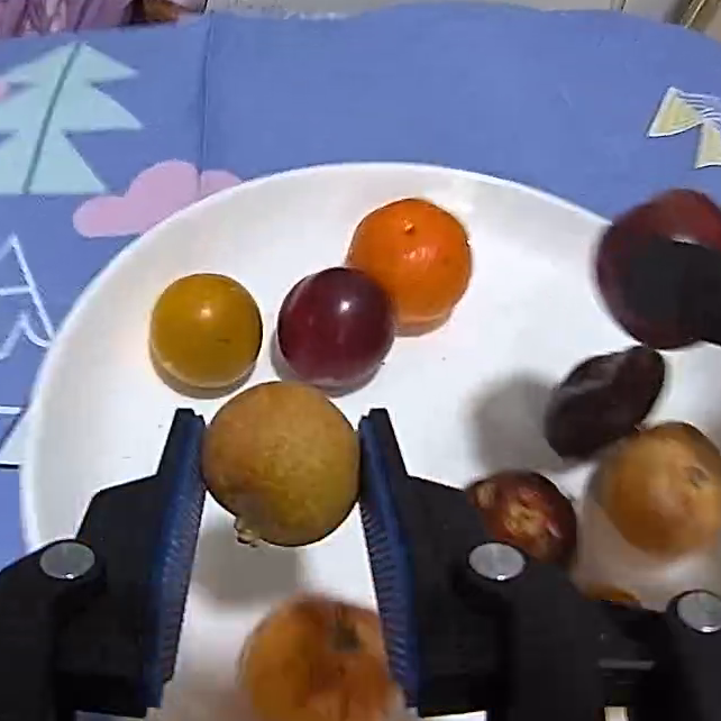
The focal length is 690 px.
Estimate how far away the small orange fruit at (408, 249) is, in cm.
25.4
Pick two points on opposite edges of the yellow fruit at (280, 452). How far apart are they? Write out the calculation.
True size ≈ 2.8 cm
Opposite edges: (280, 383), (280, 545)
Apparent size = 545 - 383 = 162 px
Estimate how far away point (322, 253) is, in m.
0.278
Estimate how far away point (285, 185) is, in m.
0.279
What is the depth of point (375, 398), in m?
0.240
